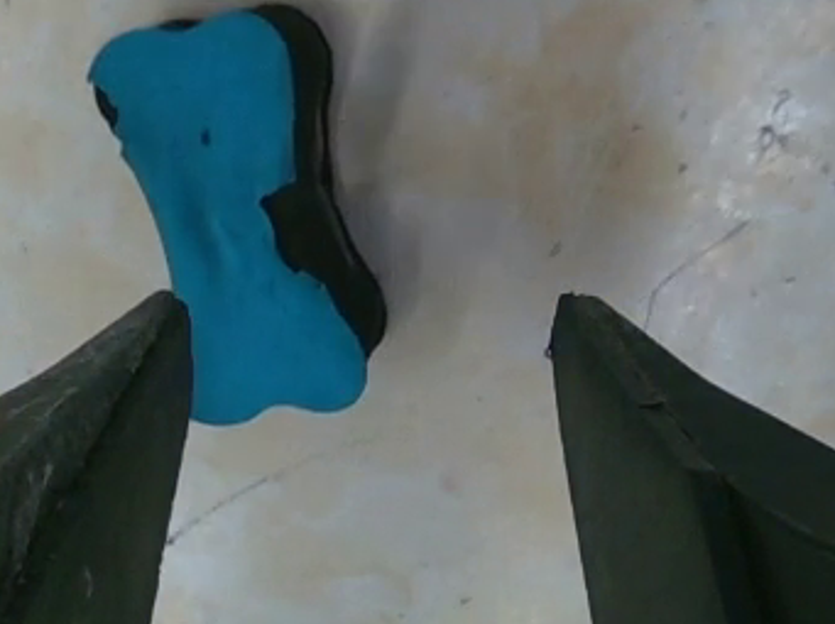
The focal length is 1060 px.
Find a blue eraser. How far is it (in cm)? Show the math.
Position in the image: (211, 86)
Opposite edges: (200, 23), (283, 406)
Span in the image = √((283 − 200)² + (406 − 23)²) = 392 px
Real span ≈ 6.9 cm
Depth = focal length × real span ÷ span in the image = 1060 × 6.9 ÷ 392 = 18.7 cm
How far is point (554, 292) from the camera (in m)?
0.20
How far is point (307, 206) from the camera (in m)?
0.18
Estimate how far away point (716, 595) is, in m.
0.08
